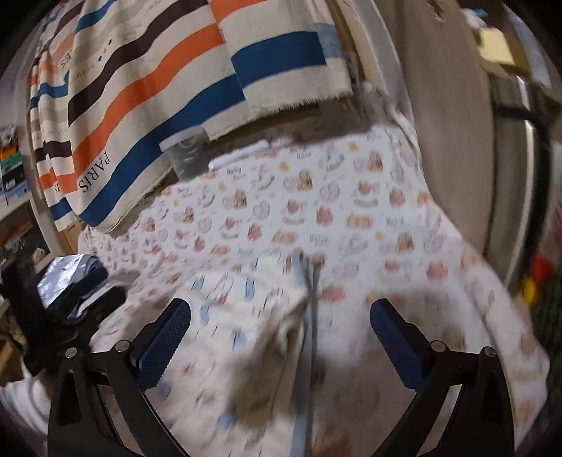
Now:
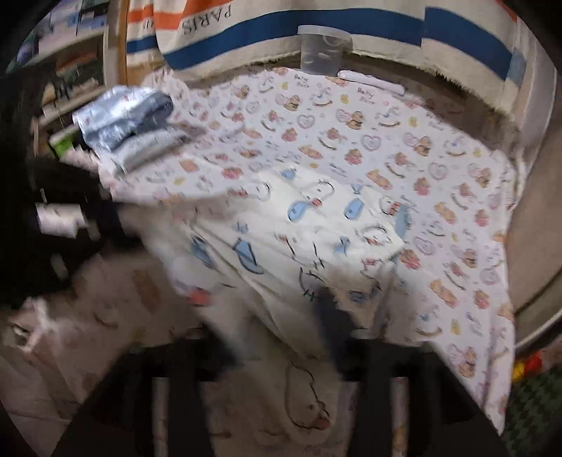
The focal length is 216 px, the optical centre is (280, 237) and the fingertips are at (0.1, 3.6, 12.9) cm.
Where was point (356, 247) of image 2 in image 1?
[250, 330]
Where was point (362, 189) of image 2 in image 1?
[258, 263]
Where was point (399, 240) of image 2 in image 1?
[297, 291]
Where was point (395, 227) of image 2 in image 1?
[294, 281]
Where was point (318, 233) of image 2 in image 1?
[214, 337]
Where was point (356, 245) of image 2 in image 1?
[250, 328]
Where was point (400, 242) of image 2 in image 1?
[299, 291]
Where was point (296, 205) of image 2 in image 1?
[202, 313]
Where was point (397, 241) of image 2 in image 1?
[294, 294]
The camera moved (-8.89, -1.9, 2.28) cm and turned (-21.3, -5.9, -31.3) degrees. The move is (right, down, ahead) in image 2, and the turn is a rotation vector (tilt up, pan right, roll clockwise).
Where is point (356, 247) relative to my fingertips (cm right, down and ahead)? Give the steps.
In image 1: (250, 330)
Lens distortion: small
Corrected for the turn = (250, 330) rotated by (21.3, 5.9, 31.3) degrees = (253, 227)
Shift in x = 253 - 356 = -103 px
Pixels from centre = 253 - 280 = -27 px
Depth = (focal length * move right - pixels from centre * move ahead) / shift = (216 * (-8.89) - (-27) * 2.28) / (-103) = (-1920.24 - (-61.56)) / (-103) = -1858.68 / (-103) = 18.0 cm
Right of the camera ≈ 6.6 cm
Down from the camera ≈ 0.9 cm
From the fingertips = (right, down, depth) - fingertips = (6.6, 0.9, 18.0) - (0.1, 3.6, 12.9) = (6.5, -2.7, 5.1) cm
Between the fingers? no
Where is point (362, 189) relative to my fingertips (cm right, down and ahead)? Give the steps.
In image 1: (258, 263)
Lens distortion: too large to triangulate
Depth by eye ≈ 25.5 cm
Right of the camera ≈ 10.3 cm
Down from the camera ≈ -6.1 cm
From the fingertips = (right, down, depth) - fingertips = (10.3, -6.1, 25.5) - (0.1, 3.6, 12.9) = (10.2, -9.7, 12.6) cm
Between the fingers? no
